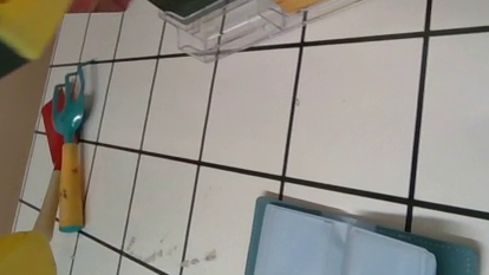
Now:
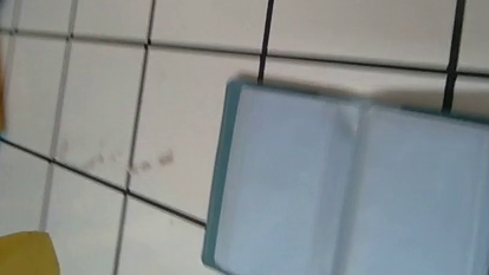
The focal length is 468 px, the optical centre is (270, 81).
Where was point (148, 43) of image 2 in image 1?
[199, 161]
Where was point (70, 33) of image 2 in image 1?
[140, 149]
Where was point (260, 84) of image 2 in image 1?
[280, 201]
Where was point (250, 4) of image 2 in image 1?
[274, 138]
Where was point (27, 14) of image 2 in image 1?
[108, 131]
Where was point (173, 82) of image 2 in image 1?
[217, 194]
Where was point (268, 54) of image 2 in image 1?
[286, 178]
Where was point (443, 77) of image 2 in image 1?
[405, 205]
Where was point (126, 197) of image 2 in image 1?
out of view
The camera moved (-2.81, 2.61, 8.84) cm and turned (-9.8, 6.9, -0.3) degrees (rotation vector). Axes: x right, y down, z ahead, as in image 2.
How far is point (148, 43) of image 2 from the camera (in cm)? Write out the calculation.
Match in image 1: (199, 161)
Lens distortion: small
Corrected for the turn = (199, 161) rotated by (9.8, -6.9, 0.3) degrees = (141, 81)
Disparity in y = 81 - 43 = 38 px
Pixels from centre = 81 - 81 = 0 px
Depth = (focal length × move down - pixels from centre × move ahead) / disparity = (468 × 2.61 - 0 × 8.84) / 38 = (1221.48 - 0) / 38 = 1221.48 / 38 = 32.1 cm
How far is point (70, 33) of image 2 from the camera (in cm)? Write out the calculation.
Match in image 1: (140, 149)
Lens distortion: small
Corrected for the turn = (140, 149) rotated by (9.8, -6.9, 0.3) degrees = (78, 69)
Disparity in y = 69 - 33 = 36 px
Pixels from centre = 69 - 81 = -12 px
Depth = (focal length × move down - pixels from centre × move ahead) / disparity = (468 × 2.61 - (-12) × 8.84) / 36 = (1221.48 - (-106.08)) / 36 = 1327.56 / 36 = 36.9 cm
